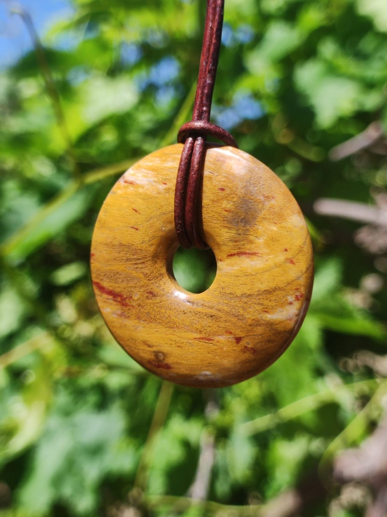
The estimated width of the stone donut pendant at (240, 280) is 0.040m.
The camera's distance to the stone donut pendant at (240, 280) comes out to 0.099m.
The brown cord knot at (205, 132) has a depth from the camera of 0.102m.
